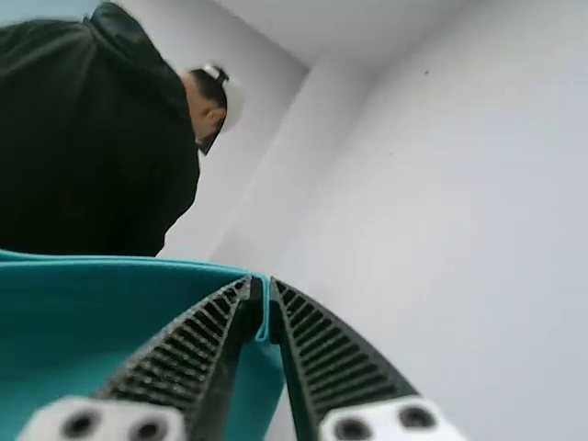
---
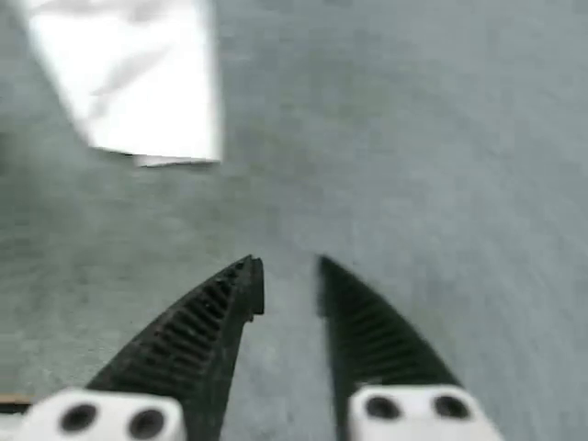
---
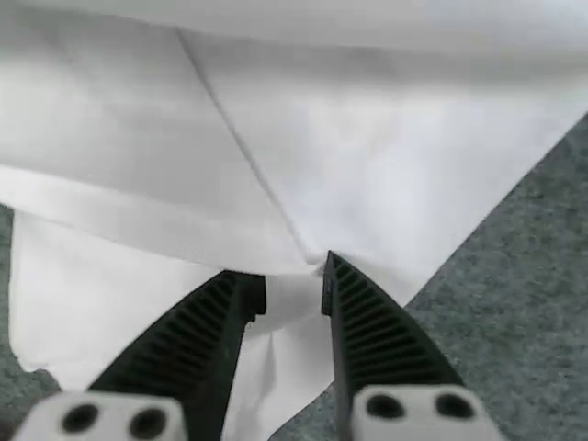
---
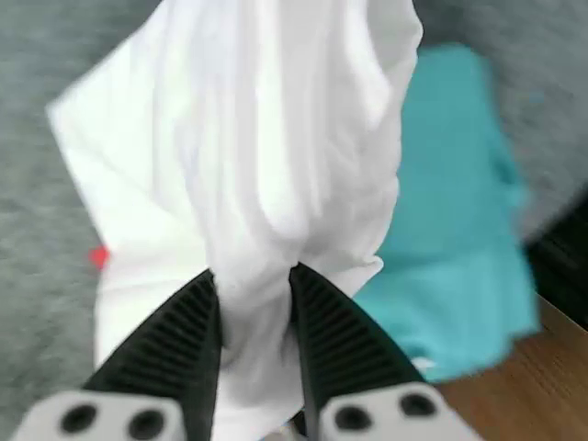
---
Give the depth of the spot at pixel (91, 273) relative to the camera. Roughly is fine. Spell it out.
twenty-six centimetres
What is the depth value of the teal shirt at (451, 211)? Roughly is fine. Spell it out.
eighteen centimetres
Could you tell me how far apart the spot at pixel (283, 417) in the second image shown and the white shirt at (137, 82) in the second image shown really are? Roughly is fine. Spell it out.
twenty-four centimetres
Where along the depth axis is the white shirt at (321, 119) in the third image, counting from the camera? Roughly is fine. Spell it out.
twelve centimetres
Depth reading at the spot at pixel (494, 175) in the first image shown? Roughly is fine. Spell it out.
sixty-two centimetres
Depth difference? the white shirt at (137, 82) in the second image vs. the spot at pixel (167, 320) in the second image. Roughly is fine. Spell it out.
fourteen centimetres
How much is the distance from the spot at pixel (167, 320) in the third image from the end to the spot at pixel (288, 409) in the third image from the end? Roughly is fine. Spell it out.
twenty-two centimetres
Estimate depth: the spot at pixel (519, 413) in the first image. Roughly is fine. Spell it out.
thirty-nine centimetres
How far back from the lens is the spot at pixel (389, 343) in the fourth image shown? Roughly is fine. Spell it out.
nine centimetres
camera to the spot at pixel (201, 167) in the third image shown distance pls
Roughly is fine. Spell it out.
twelve centimetres
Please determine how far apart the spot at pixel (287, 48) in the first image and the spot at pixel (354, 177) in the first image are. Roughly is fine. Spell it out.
eighty-six centimetres
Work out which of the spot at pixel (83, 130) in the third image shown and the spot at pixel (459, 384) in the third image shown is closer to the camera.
the spot at pixel (459, 384) in the third image shown
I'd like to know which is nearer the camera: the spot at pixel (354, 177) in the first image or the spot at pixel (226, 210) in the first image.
the spot at pixel (354, 177) in the first image
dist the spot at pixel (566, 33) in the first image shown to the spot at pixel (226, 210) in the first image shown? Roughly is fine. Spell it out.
one hundred thirty-two centimetres
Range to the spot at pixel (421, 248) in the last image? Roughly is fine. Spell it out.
eighteen centimetres
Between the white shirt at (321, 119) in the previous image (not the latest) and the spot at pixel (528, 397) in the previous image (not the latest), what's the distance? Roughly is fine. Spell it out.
fourteen centimetres
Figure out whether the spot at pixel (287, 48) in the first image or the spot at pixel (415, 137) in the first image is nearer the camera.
the spot at pixel (415, 137) in the first image
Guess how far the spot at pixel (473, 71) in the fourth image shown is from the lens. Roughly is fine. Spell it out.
eighteen centimetres
